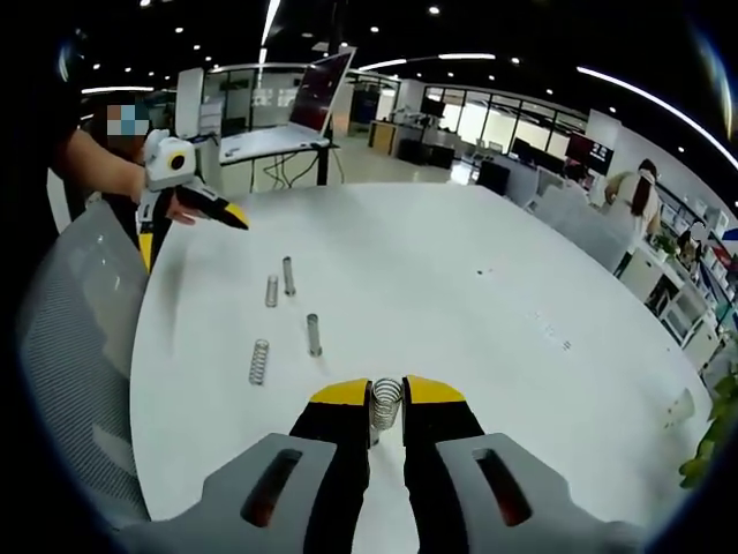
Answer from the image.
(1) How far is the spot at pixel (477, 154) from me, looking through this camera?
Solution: Somewhere near 4938 millimetres.
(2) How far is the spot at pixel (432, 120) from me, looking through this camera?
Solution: Somewhere near 4545 millimetres.
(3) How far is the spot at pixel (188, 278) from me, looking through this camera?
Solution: Somewhere near 307 millimetres.
